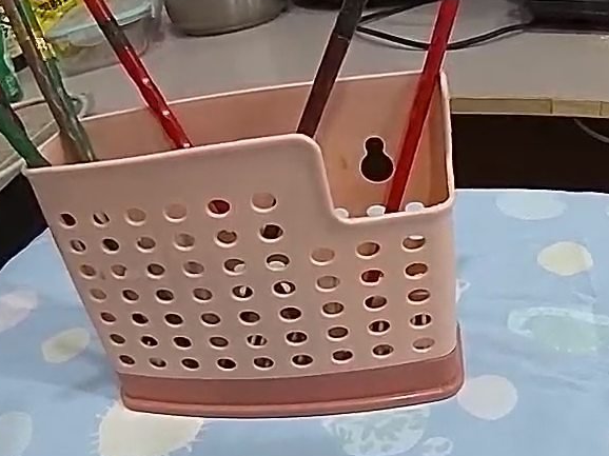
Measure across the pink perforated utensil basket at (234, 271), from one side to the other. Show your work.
True size ≈ 16.0 cm
Edges: (232, 92), (263, 415)
Size in the image = √((263 - 232)² + (415 - 92)²) = 324 px
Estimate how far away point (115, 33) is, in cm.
27.2
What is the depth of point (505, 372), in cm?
33.1
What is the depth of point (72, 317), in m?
0.41
